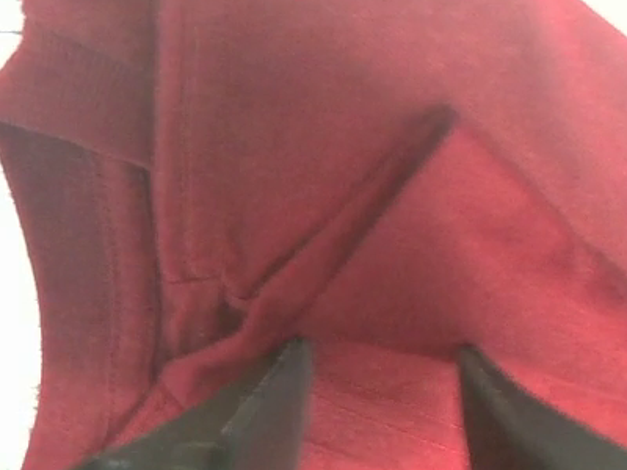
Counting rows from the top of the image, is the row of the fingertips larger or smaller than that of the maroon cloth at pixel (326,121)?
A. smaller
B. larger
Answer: B
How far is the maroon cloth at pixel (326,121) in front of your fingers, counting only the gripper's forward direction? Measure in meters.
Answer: 0.015m
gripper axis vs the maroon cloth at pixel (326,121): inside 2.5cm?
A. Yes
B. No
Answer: B
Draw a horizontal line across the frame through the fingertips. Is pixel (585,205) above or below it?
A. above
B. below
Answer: A
